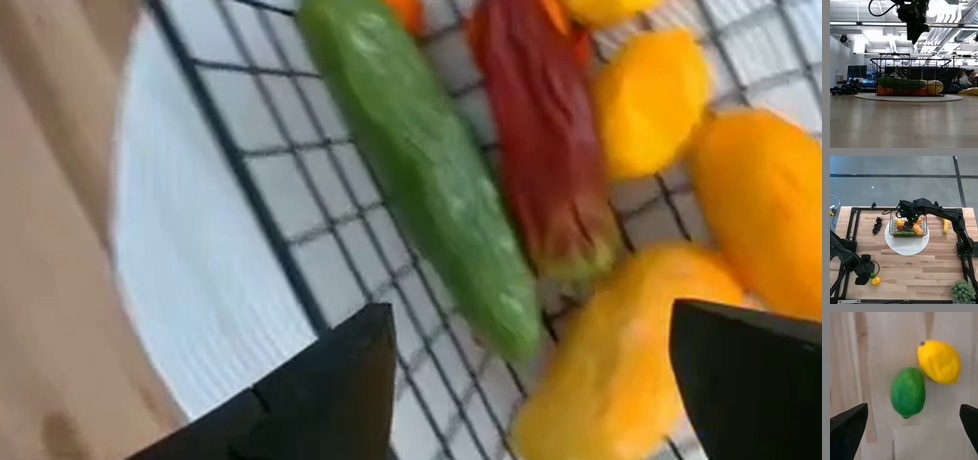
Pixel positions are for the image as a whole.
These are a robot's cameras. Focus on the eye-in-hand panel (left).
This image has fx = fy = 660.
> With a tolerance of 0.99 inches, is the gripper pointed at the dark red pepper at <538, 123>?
yes
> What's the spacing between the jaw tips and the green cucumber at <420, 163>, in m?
Around 0.148 meters, I'd say.
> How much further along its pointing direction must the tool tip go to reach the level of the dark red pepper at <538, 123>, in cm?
Approximately 15.3 centimeters.
